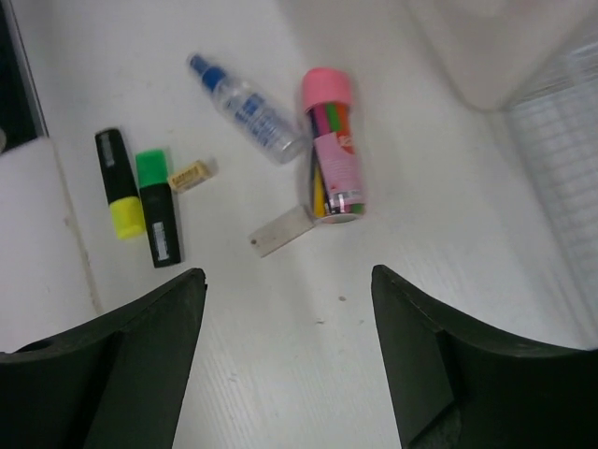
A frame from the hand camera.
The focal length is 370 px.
Q1. What's the camera depth reading for point (259, 195)?
A1. It's roughly 32.9 cm from the lens.

Q2. depth of point (525, 39)
A2. Roughly 23.4 cm from the viewpoint.

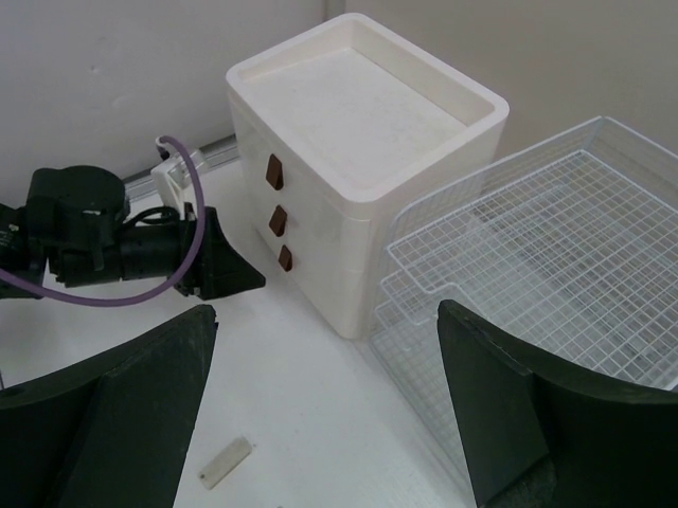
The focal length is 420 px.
Q3. What's the camera depth reading for point (189, 283)?
A3. It's roughly 43.5 cm from the lens.

Q4. depth of point (331, 249)
A4. Roughly 43.8 cm from the viewpoint.

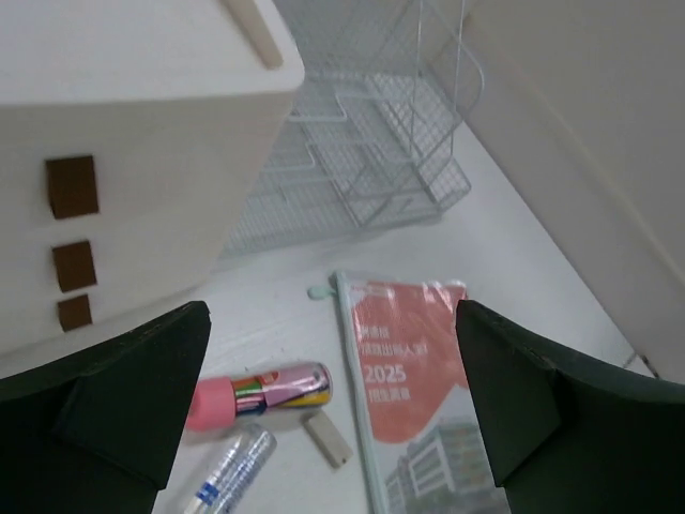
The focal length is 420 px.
Q5. What's the camera depth reading for point (158, 244)?
A5. It's roughly 30.6 cm from the lens.

Q6. depth of point (204, 231)
A6. Roughly 32.9 cm from the viewpoint.

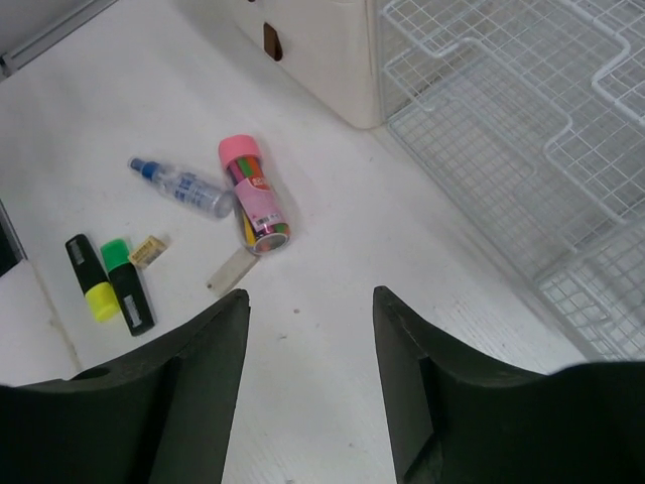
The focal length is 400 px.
Q7. What's the camera depth reading for point (257, 150)?
A7. It's roughly 40.8 cm from the lens.

Q8. depth of point (499, 27)
A8. Roughly 42.2 cm from the viewpoint.

